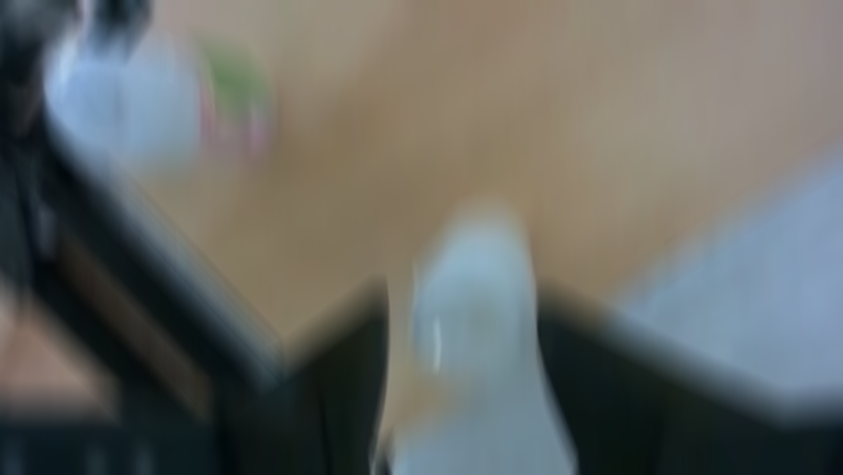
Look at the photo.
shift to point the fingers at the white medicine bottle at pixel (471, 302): right: 1 millimeter and up: 4 millimeters
